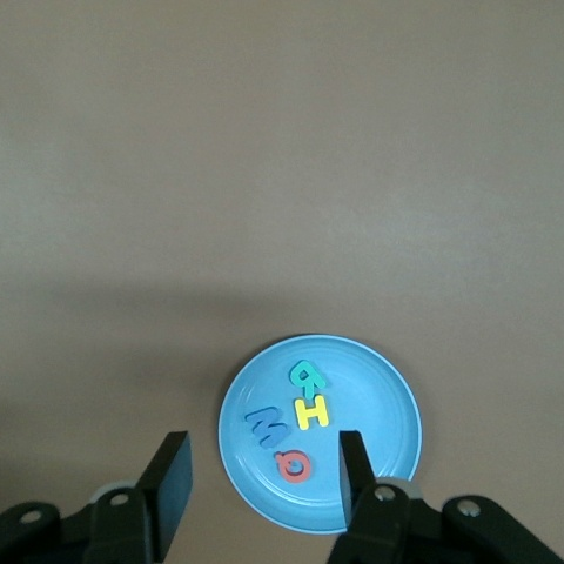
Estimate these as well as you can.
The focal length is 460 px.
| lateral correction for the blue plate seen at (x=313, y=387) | right |
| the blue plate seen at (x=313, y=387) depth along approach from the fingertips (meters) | 0.29 |
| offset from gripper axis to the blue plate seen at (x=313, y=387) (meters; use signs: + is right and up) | 0.03, -0.08 |
